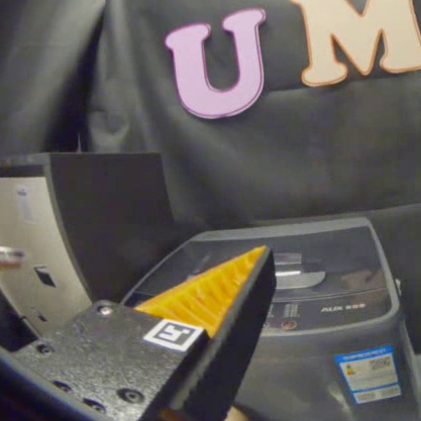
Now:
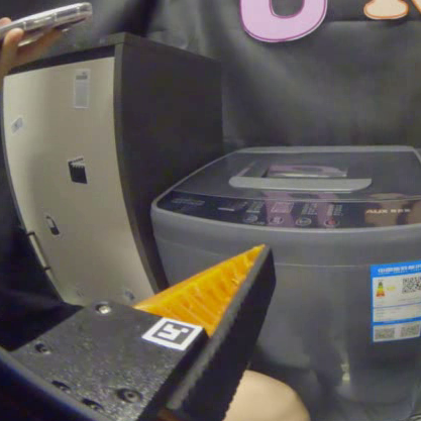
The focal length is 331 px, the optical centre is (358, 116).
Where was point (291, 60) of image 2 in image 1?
[234, 135]
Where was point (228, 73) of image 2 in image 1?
[171, 154]
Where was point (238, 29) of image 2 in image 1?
[177, 106]
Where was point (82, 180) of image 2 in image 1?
[50, 283]
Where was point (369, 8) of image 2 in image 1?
[306, 75]
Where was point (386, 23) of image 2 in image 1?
[326, 88]
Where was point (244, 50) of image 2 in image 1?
[186, 128]
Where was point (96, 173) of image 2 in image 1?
[60, 278]
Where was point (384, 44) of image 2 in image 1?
[327, 109]
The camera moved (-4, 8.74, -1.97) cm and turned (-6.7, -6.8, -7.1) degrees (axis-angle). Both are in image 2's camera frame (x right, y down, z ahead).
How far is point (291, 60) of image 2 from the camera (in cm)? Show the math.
Same point in image 1: (234, 135)
Lens distortion: too large to triangulate
Estimated depth ≈ 85.2 cm
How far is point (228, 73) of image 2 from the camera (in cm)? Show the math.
Same point in image 1: (171, 154)
Lens distortion: too large to triangulate
Estimated depth ≈ 87.9 cm
